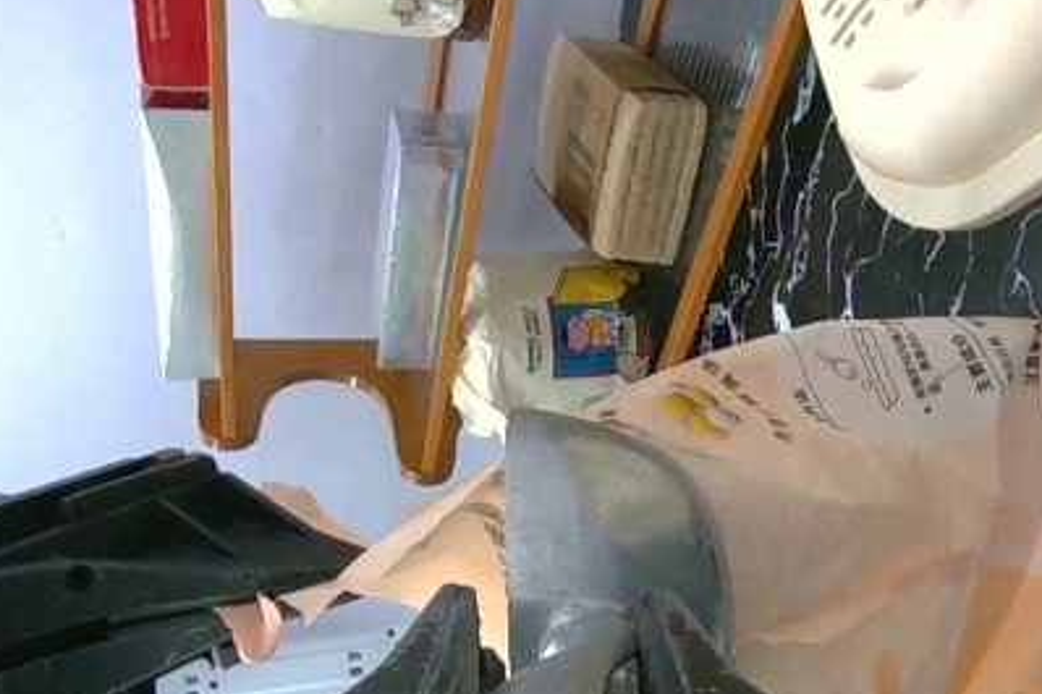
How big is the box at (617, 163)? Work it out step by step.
True span ≈ 13.3 cm
Opposite edges: (604, 255), (633, 51)
Apparent span = √((633 - 604)² + (255 - 51)²) = 206 px
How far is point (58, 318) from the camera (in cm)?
81.2
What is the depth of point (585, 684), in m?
0.112
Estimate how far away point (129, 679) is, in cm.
30.3
